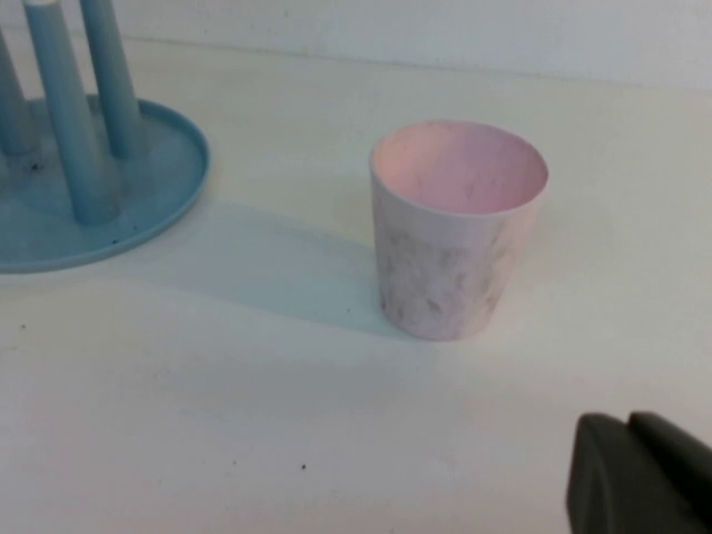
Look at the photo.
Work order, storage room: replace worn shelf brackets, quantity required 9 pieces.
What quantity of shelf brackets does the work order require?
9 pieces
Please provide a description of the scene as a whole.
A pink cup with greyish marks on its side stands upright on a pale surface with a few dark specks. To the left is a partly visible blue object with upright posts rising from a round, rimmed base. Dark gripper fingers appear in the lower right corner.
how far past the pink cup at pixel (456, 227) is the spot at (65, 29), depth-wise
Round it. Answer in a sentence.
The spot at (65, 29) is 5 centimetres farther back.
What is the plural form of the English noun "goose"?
Geese
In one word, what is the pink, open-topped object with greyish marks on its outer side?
Cup
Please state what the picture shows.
The picture shows a pink cup standing on a pale surface near a blue object with upright posts on a round base.
